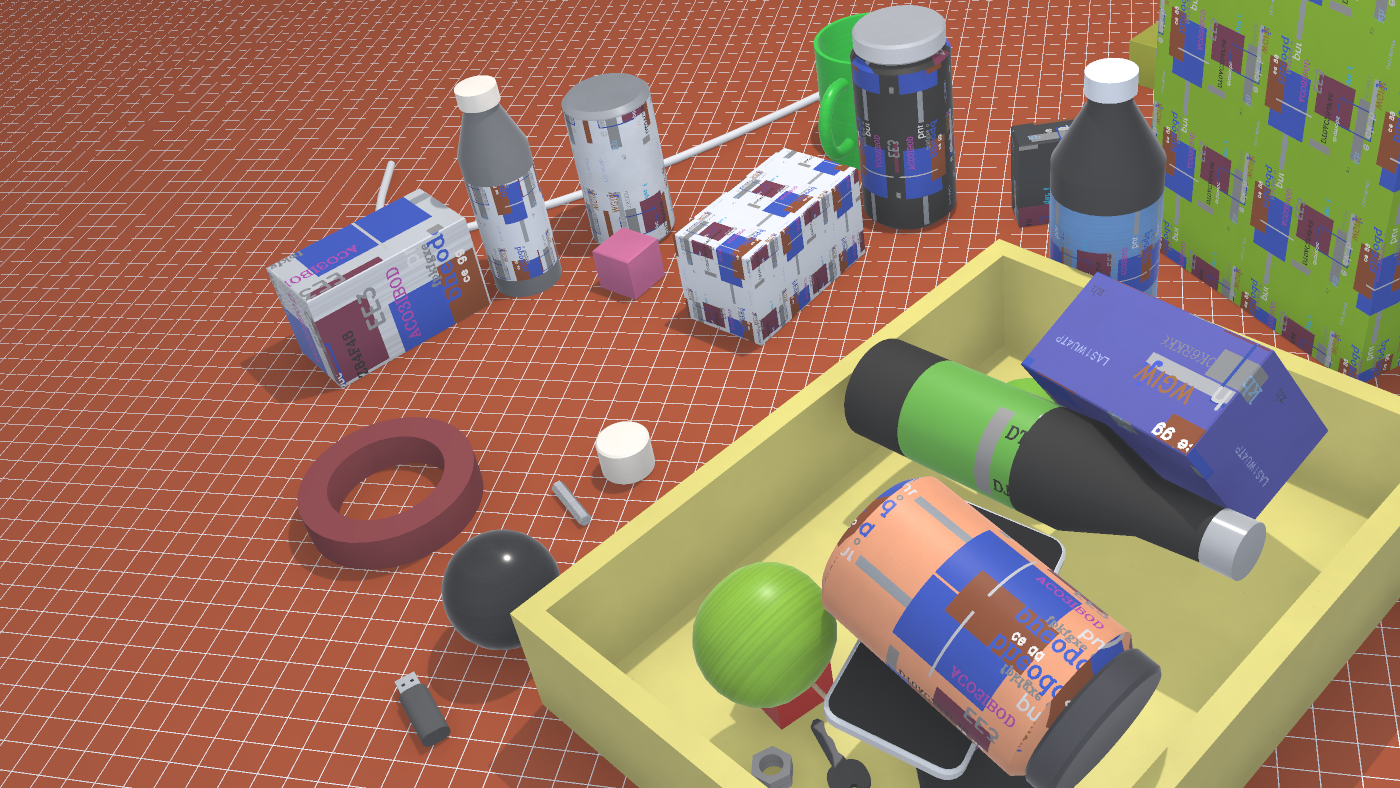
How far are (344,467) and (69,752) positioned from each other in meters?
0.231

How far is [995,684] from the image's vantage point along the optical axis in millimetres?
578

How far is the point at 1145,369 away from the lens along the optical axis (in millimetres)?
688

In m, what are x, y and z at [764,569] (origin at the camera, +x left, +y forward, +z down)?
(-0.031, 0.660, 0.083)

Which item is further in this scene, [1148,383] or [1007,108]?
[1007,108]

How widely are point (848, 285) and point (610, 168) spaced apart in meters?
0.196

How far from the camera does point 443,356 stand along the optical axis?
3.311ft

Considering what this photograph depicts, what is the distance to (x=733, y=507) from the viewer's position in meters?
0.780

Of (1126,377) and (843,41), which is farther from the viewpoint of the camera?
(843,41)

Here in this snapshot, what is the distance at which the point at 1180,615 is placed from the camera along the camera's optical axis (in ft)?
2.396

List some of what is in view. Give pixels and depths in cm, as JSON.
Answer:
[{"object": "box", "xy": [380, 286], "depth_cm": 98.0}, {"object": "cylinder", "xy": [625, 452], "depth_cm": 86.1}]

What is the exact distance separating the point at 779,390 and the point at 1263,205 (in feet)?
1.057

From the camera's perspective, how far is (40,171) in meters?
1.337

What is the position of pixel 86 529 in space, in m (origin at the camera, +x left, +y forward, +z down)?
(0.407, 0.922, 0.090)

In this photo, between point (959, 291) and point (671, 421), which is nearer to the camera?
point (959, 291)

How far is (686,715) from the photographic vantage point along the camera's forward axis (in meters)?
0.729

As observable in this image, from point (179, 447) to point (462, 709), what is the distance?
13.63 inches

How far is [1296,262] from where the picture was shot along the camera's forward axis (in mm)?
848
